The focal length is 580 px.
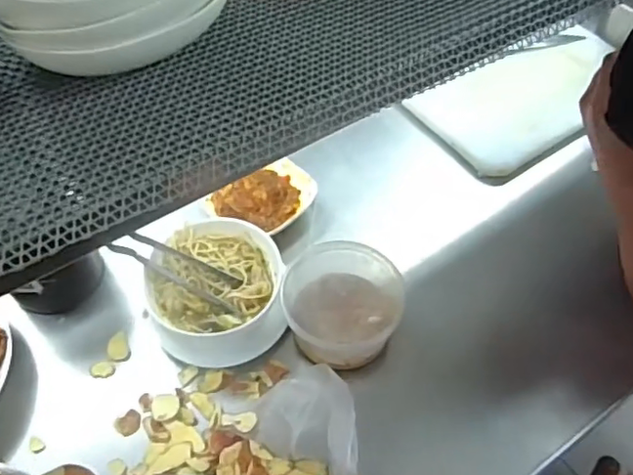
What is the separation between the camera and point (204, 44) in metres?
0.41

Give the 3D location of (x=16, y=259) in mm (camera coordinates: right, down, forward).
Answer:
(-159, 12, 309)

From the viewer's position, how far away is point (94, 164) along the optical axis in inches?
13.55

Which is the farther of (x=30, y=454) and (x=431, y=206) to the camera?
(x=431, y=206)

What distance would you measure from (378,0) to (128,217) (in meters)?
0.26

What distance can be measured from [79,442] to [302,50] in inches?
21.31

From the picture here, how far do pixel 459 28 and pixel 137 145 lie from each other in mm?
243

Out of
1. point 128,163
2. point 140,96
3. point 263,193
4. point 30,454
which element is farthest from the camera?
point 263,193

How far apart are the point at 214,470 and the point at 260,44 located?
45.1 cm

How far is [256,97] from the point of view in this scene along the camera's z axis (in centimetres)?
37.8

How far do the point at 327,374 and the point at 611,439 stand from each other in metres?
1.38

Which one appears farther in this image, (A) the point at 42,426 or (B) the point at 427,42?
(A) the point at 42,426

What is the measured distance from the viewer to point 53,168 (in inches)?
13.49

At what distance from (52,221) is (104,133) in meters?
0.07

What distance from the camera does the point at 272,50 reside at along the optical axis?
41.0 centimetres

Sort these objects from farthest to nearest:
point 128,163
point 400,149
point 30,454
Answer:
point 400,149
point 30,454
point 128,163

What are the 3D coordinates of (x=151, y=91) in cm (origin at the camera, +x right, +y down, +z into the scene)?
(-10.8, -9.6, 38.4)

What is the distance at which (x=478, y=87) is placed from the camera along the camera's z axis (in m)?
0.93

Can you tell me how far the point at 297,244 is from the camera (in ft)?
2.74

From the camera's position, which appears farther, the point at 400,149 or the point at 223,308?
the point at 400,149

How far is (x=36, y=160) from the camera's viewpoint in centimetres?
34.6

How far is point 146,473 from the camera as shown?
64.9cm

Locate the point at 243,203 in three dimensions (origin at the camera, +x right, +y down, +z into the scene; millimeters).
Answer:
(-109, -50, 874)
